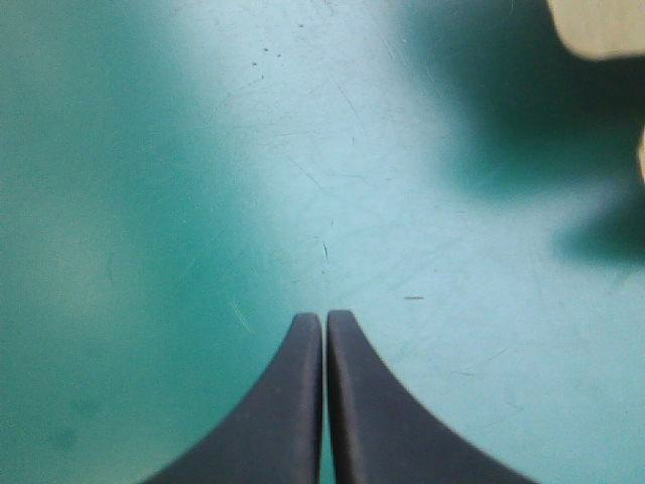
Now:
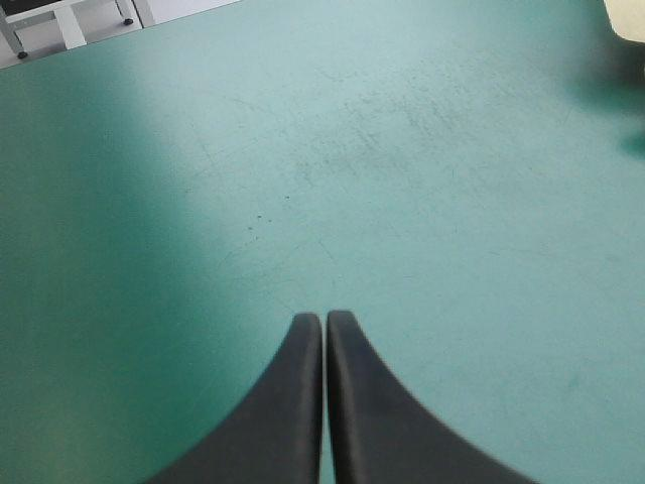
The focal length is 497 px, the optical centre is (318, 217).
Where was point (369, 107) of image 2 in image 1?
out of view
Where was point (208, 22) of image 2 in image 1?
out of view
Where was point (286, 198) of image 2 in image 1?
[300, 27]
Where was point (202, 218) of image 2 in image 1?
[196, 46]
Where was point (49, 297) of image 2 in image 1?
[20, 132]
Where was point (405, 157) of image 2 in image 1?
out of view
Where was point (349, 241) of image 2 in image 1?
[374, 87]
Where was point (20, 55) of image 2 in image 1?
out of view
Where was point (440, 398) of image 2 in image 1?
[467, 277]
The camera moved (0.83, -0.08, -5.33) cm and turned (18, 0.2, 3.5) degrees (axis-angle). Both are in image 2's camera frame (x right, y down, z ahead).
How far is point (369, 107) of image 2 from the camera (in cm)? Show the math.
Same point in image 1: out of view, so can't triangulate
Depth by eye: about 48.3 cm
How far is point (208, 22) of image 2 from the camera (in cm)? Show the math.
Same point in image 1: out of view, so can't triangulate
Depth by eye: about 65.9 cm
